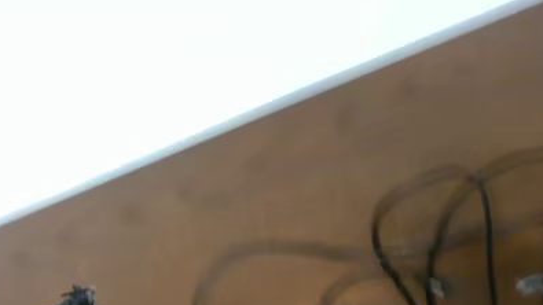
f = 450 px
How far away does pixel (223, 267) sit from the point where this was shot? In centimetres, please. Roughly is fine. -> 51 cm
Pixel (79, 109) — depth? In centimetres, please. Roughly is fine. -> 65 cm
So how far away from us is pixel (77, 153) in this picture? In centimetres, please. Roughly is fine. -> 70 cm
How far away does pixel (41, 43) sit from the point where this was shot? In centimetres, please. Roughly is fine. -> 59 cm
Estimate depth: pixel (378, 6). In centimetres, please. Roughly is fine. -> 57 cm
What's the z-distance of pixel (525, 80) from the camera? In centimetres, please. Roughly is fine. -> 50 cm
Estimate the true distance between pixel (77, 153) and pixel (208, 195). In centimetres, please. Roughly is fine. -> 23 cm
